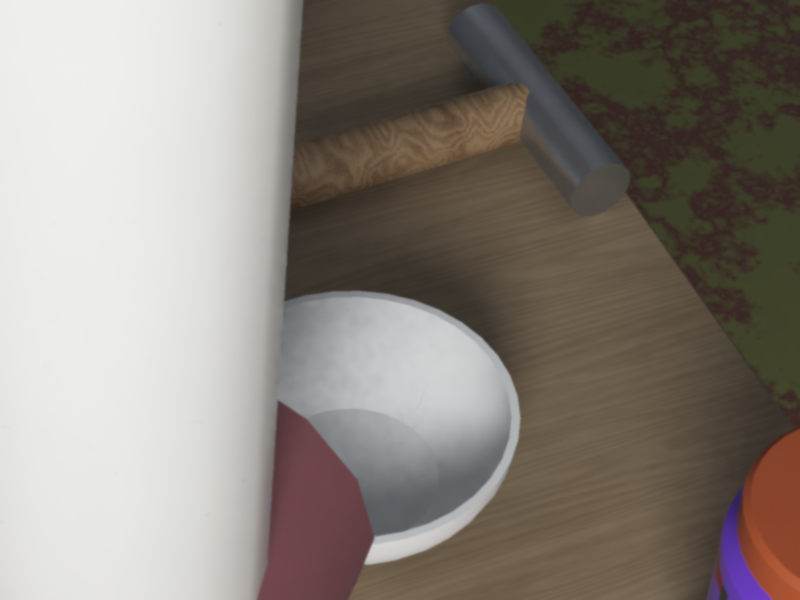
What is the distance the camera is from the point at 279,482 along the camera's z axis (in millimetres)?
512

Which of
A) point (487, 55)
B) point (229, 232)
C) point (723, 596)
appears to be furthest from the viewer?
point (487, 55)

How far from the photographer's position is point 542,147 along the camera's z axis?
825mm

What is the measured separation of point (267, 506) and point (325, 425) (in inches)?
10.23

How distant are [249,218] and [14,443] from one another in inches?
2.77

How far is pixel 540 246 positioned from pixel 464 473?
0.129 meters

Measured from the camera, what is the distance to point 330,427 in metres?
0.739

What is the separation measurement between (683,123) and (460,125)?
1.498 meters

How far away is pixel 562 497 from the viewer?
2.379ft

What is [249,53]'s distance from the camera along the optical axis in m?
0.354

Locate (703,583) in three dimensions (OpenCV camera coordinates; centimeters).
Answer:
(10.3, 9.6, 70.1)

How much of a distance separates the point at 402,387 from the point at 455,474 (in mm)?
42

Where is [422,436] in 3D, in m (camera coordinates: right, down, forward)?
(0.008, 0.049, 0.737)

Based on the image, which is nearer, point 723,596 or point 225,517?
point 225,517

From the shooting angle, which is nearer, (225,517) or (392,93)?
(225,517)

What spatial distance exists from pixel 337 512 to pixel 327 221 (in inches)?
12.03

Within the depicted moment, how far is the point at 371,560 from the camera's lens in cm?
67.1

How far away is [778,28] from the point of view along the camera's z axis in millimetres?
2414

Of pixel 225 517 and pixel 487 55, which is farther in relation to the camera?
pixel 487 55

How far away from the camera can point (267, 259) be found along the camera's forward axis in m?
0.400

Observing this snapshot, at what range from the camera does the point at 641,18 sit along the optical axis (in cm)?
241.9

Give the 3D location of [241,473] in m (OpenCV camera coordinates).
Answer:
(-0.034, 0.037, 0.443)

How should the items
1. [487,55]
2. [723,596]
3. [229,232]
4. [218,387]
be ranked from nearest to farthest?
[229,232], [218,387], [723,596], [487,55]
